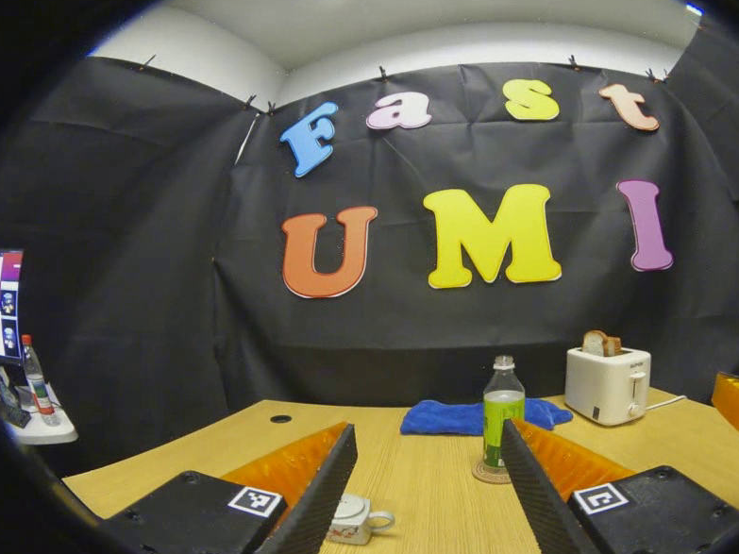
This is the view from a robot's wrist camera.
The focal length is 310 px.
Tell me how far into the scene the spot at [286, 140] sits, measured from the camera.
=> approx. 104.1 centimetres
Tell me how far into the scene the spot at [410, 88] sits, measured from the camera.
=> approx. 94.5 centimetres
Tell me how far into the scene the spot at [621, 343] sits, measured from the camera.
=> approx. 52.7 centimetres
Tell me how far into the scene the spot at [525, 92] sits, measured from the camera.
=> approx. 75.9 centimetres
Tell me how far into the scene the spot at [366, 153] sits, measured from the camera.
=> approx. 91.5 centimetres
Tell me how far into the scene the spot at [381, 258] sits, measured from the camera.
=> approx. 81.9 centimetres
